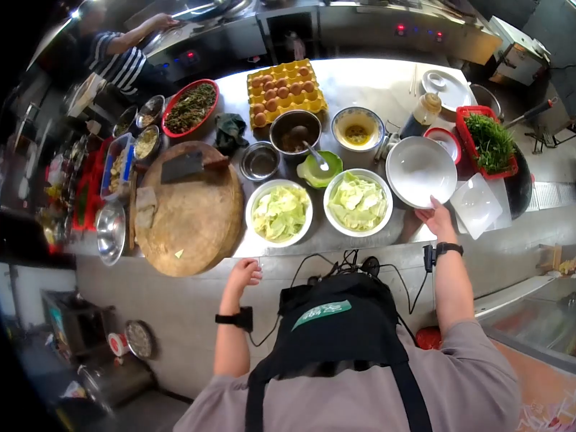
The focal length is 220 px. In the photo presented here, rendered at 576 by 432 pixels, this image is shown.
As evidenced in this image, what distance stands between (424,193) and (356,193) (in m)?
0.216

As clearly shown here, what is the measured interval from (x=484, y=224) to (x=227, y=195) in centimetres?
86.8

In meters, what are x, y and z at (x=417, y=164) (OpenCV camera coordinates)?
(0.409, -0.167, 0.604)

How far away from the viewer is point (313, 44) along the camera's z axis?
1409 mm

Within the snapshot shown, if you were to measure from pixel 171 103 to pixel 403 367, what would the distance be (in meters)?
1.280

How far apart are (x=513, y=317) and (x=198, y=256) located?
6.122 feet

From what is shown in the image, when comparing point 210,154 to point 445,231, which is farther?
point 210,154

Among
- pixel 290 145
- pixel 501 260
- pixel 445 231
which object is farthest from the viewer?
pixel 501 260

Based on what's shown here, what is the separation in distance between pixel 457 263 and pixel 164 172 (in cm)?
96.8

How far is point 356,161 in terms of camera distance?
0.699 m

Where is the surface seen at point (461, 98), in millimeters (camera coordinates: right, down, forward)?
(746, -540, 655)

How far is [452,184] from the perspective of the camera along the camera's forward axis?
55.6 centimetres

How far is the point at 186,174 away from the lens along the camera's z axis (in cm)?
71.2

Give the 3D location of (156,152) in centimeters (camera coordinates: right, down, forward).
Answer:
(-63.9, -29.2, 89.1)

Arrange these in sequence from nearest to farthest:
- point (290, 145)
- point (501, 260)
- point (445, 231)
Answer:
point (445, 231)
point (290, 145)
point (501, 260)

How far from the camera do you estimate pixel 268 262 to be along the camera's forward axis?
1.551 m

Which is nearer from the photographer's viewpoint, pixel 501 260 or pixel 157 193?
pixel 157 193

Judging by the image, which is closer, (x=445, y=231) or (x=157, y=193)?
(x=445, y=231)

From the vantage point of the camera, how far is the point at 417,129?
22.50 inches

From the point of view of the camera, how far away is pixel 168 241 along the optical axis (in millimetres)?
694

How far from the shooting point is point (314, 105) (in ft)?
2.381

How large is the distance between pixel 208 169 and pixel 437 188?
73.4cm

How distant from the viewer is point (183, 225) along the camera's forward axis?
68.8 centimetres
